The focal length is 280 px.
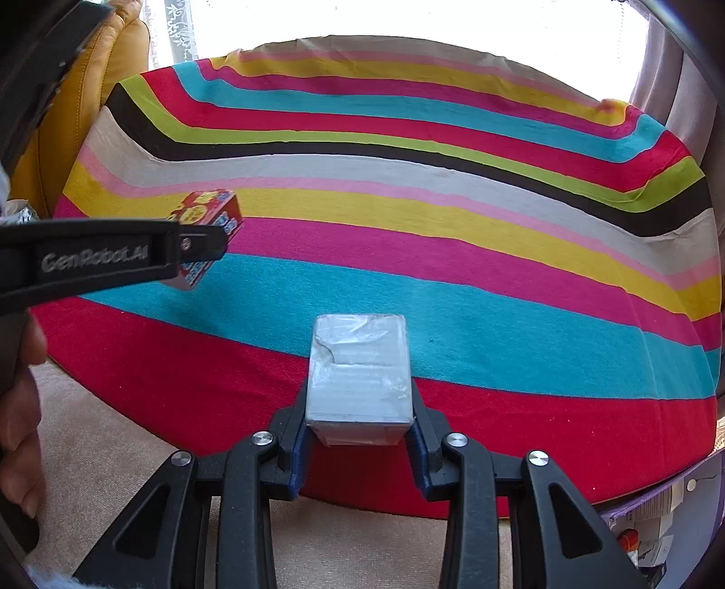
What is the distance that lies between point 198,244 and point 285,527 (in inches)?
5.16

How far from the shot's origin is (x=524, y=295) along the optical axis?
160mm

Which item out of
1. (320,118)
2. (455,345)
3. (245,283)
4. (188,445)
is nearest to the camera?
(188,445)

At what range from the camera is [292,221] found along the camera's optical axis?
198 mm

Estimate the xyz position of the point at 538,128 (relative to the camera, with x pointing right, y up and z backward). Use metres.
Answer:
(0.292, 0.299, -0.305)

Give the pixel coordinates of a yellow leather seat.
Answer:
[104, 73]

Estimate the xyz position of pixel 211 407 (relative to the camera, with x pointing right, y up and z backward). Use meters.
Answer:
(-0.073, -0.047, -0.120)

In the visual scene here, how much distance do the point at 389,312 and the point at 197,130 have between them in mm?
425

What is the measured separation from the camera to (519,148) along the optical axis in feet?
0.993

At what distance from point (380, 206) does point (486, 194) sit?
112 millimetres

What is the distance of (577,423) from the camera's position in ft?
0.364

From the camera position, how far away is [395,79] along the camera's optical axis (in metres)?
0.343

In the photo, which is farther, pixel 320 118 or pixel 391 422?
pixel 320 118

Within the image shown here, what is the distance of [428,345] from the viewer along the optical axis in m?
0.141

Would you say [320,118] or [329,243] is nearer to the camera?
[329,243]

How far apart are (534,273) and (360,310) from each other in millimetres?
131

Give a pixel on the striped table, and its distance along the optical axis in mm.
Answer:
[453,281], 166 mm

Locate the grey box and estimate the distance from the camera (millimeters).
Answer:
(358, 376), 87 millimeters

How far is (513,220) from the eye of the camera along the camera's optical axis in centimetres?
20.8

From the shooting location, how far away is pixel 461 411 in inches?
4.74
